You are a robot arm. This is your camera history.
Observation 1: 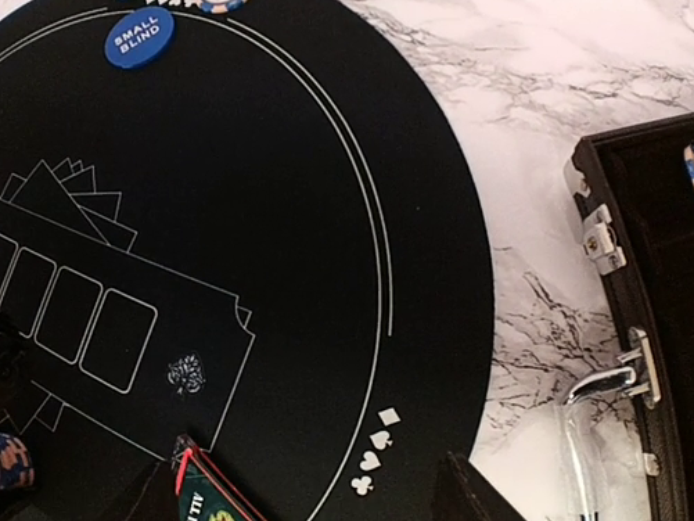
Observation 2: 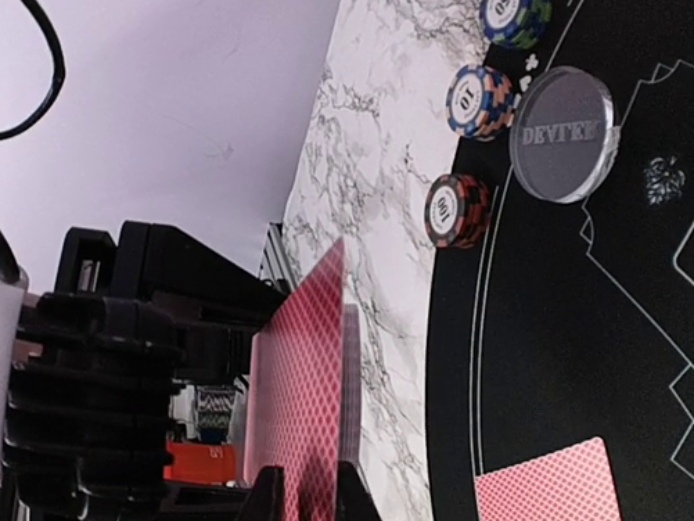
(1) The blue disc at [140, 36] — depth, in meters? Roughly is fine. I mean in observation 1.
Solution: 0.25 m.
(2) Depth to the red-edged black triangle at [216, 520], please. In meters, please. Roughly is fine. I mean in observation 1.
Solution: 0.19 m.
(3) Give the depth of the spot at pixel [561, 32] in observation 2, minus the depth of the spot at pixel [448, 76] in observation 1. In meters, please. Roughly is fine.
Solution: -0.04 m.
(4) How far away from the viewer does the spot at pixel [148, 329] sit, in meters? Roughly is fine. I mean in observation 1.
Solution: 0.22 m.
